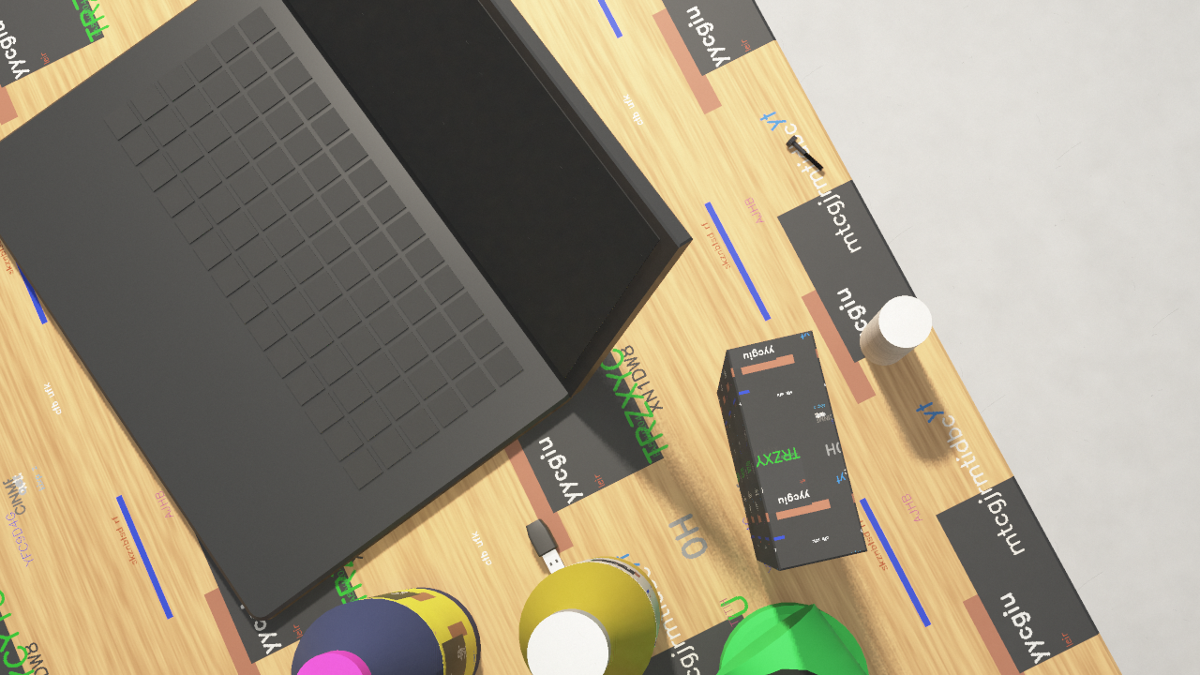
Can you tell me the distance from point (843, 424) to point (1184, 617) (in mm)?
1059

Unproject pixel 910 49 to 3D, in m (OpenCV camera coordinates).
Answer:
(0.399, -0.370, 1.687)

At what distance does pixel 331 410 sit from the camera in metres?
0.724

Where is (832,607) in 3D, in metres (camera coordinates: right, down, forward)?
(0.125, 0.145, 0.704)

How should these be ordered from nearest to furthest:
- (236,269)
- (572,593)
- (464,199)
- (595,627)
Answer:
(595,627) < (572,593) < (464,199) < (236,269)

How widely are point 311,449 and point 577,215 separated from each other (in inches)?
8.86

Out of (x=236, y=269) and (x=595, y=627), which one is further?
(x=236, y=269)

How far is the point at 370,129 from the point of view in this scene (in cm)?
74.6

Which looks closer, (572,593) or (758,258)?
(572,593)

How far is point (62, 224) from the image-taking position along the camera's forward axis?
0.750 m

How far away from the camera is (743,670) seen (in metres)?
0.589

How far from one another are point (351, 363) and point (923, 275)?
42.13 inches

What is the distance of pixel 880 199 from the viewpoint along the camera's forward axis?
1662mm

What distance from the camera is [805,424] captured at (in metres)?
0.539

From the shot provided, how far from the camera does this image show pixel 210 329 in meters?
0.736

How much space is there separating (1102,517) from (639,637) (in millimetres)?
1193

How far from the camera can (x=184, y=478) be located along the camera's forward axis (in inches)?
28.53
